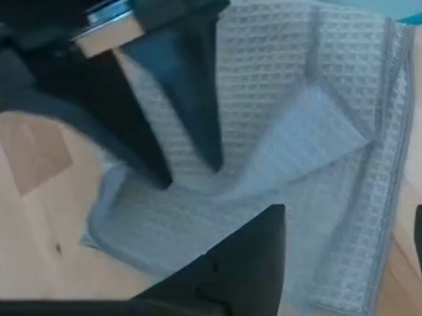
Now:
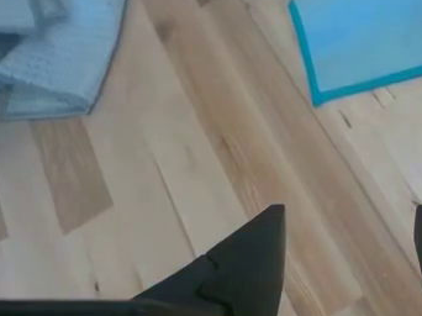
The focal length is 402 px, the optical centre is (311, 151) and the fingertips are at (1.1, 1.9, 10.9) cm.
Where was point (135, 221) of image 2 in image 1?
[96, 180]
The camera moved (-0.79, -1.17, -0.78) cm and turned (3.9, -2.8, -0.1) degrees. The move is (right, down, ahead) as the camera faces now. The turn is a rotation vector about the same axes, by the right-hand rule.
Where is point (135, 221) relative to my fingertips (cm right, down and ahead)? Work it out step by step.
In image 1: (96, 180)
Lens distortion: small
Corrected for the turn = (96, 180) rotated by (-3.9, 2.8, 0.1) degrees = (119, 206)
Shift in x = 119 - 135 = -16 px
Pixels from centre = 119 - 311 = -192 px
Depth = (focal length * move right - pixels from centre * move ahead) / shift = (402 * (-0.79) - (-192) * (-0.78)) / (-16) = (-317.58 - 149.76) / (-16) = -467.34 / (-16) = 29.2 cm
Right of the camera = (x - centre x) * depth / focal length = (135 - 311) * 29.2 / 402 = -12.8 cm
Down from the camera = (y - centre y) * depth / focal length = (221 - 151) * 29.2 / 402 = 5.1 cm
Offset = (right, down, depth) - fingertips = (-12.8, 5.1, 29.2) - (1.1, 1.9, 10.9) = (-13.9, 3.2, 18.3) cm
Would the fingertips close on that exact spot? no
